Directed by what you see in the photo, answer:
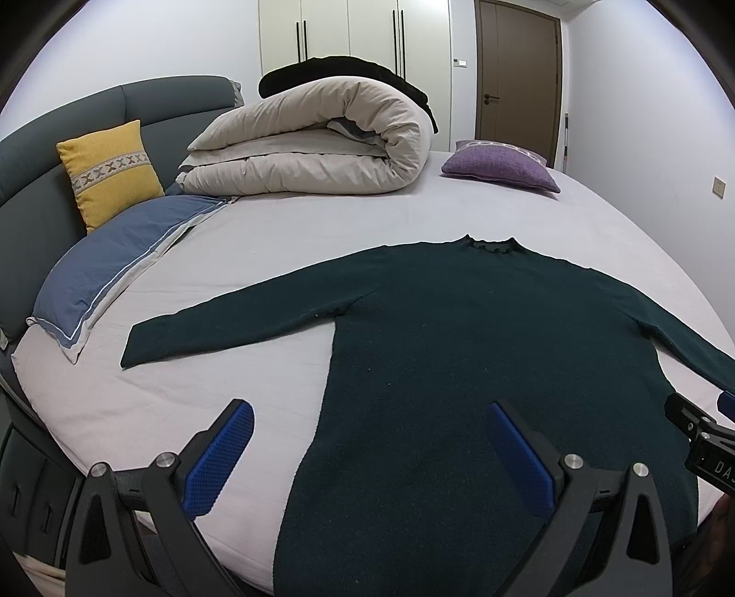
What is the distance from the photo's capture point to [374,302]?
1.197ft

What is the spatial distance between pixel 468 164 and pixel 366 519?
991 mm

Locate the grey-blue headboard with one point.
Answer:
(42,152)

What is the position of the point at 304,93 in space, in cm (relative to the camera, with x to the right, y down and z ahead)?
(-17.6, -61.3, 58.2)

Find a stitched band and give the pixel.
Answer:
(110, 172)

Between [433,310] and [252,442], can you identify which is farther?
[433,310]

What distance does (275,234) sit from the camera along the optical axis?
574 millimetres

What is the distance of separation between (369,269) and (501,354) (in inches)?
9.10

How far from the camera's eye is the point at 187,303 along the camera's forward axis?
1.329 ft

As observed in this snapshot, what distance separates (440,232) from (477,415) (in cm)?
40.0

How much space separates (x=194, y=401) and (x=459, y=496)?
283 mm

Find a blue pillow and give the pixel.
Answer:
[110,257]

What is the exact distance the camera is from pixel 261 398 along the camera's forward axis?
0.268m

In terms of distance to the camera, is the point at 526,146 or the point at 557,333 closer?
the point at 557,333

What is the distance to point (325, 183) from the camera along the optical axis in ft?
2.350

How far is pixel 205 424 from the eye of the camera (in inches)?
9.48

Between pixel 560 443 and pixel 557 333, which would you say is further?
pixel 557 333

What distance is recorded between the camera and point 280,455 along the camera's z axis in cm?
22.1

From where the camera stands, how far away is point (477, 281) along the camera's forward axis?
1.290ft

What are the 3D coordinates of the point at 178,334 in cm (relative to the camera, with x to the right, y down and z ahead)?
(-26.9, 2.7, 33.1)

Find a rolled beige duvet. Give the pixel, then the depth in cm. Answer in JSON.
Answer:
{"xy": [317, 138], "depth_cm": 71.5}
